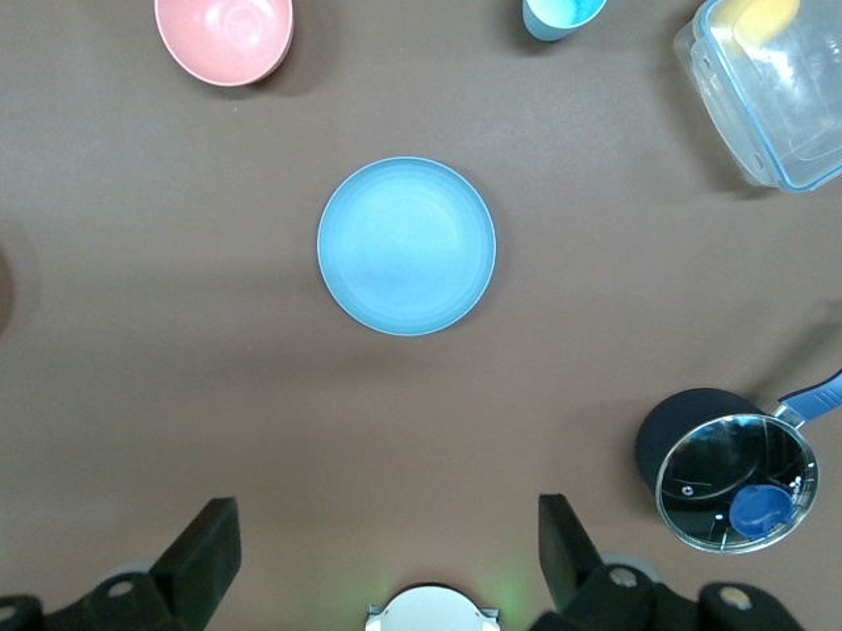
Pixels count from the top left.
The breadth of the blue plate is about 0.204m.
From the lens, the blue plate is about 0.590m away.
